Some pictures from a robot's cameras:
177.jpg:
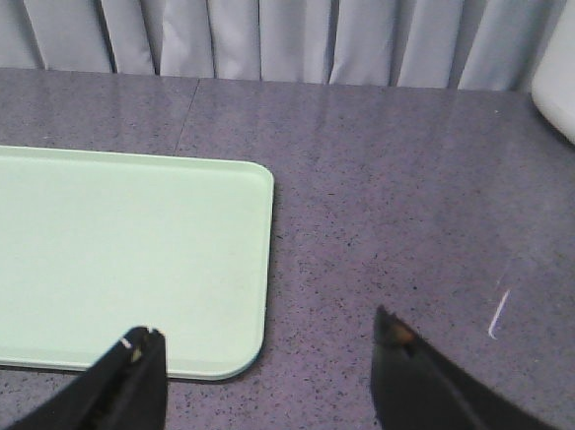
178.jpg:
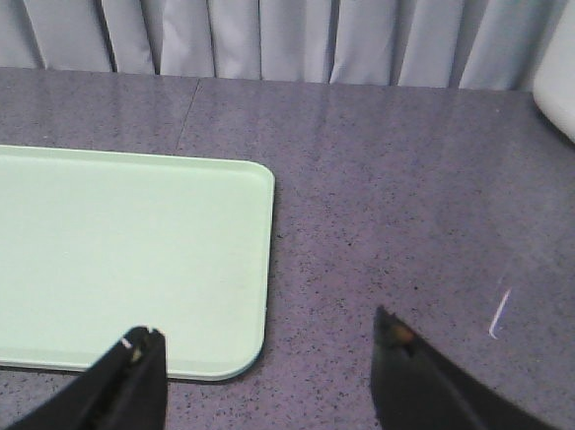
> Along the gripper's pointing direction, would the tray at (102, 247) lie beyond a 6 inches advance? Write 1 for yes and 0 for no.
1
